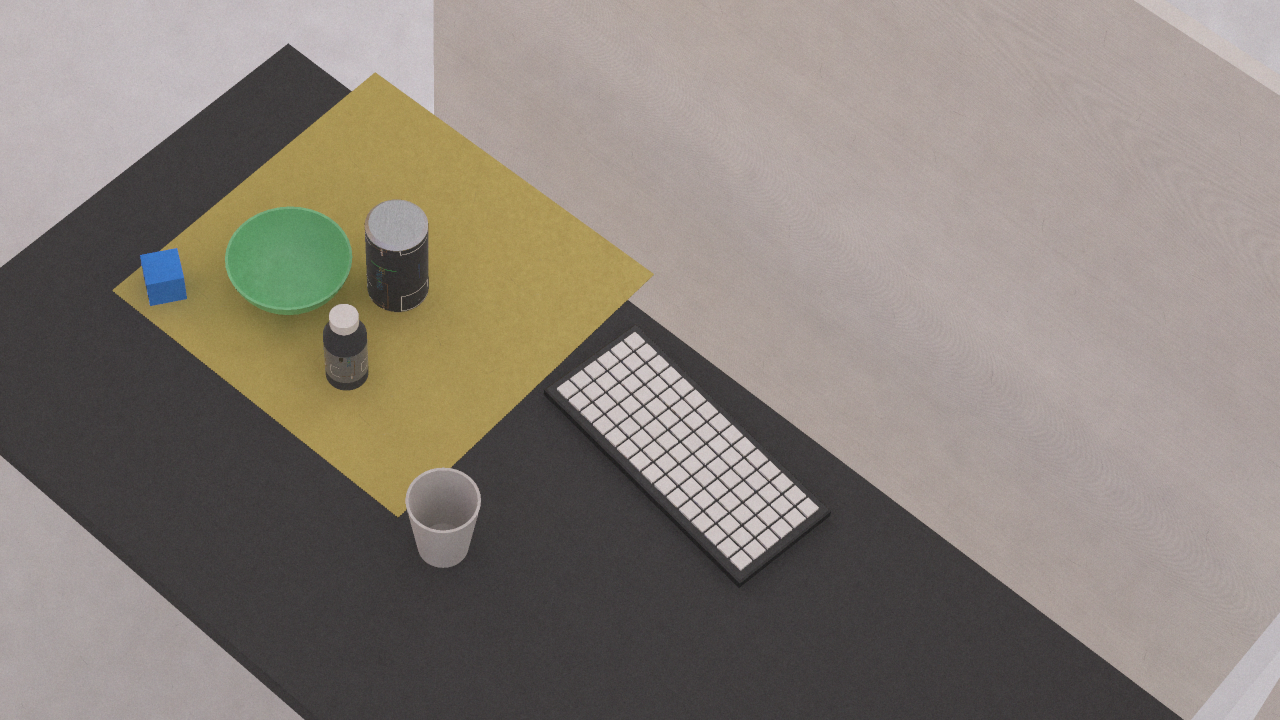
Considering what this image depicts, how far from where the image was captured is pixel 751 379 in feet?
10.66

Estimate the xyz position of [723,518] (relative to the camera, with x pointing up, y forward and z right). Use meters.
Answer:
(-0.162, 2.628, 0.085)

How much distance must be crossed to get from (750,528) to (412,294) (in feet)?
1.45

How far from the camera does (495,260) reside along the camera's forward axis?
9.187 feet

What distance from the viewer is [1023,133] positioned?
2.56 metres

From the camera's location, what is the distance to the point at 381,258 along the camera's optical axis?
8.766 feet

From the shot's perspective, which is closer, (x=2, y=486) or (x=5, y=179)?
(x=2, y=486)

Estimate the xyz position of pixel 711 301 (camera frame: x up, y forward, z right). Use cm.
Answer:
(7.3, 319.2, 8.9)

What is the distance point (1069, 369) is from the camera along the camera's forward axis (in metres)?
2.76

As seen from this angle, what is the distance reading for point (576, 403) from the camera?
2.69 metres

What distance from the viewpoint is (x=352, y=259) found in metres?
2.79

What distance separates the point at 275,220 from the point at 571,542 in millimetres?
489

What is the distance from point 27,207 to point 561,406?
4.585 ft

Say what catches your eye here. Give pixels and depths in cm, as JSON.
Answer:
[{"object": "can", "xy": [397, 255], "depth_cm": 266.2}, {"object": "keyboard", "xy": [687, 455], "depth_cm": 266.3}]

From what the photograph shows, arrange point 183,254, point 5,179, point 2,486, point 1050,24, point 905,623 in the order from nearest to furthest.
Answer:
point 1050,24 < point 905,623 < point 183,254 < point 2,486 < point 5,179

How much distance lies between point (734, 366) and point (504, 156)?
0.41 m

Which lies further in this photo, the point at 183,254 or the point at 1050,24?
the point at 183,254

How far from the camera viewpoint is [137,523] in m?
2.60
